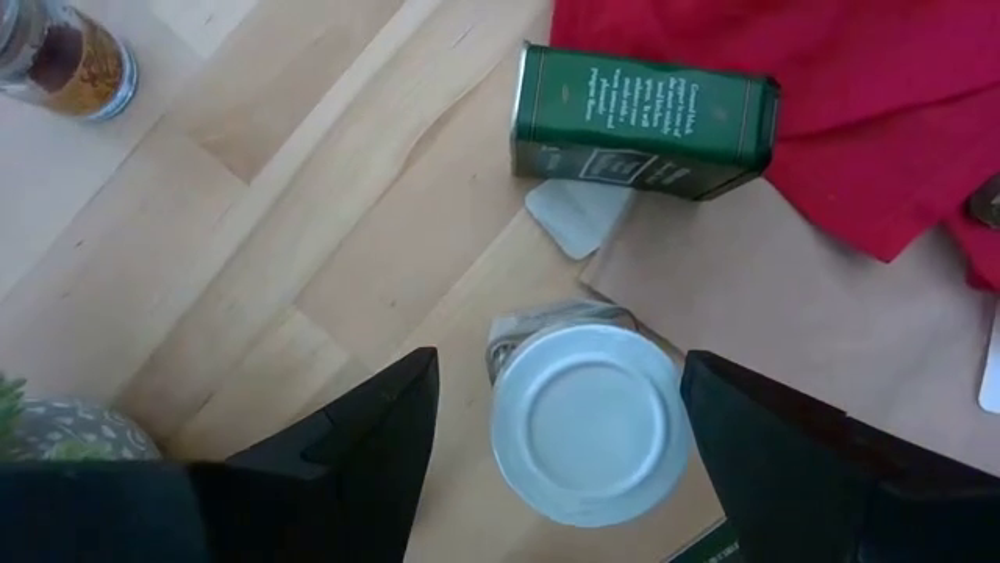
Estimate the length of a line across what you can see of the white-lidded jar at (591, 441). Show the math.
Physical size ≈ 4.4 cm
Endpoints: (591, 321), (591, 526)
Apparent size = 526 - 321 = 205 px
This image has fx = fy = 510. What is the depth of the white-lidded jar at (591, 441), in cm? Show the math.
Distance = focal length · physical size / apparent size = 510 · 4.4 / 205 = 10.9 cm
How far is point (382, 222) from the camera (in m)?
0.219
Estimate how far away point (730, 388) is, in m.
0.086
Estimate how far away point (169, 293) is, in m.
0.221
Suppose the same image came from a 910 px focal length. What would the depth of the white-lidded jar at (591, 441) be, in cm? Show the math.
Distance = focal length · physical size / apparent size = 910 · 4.4 / 205 = 19.5 cm
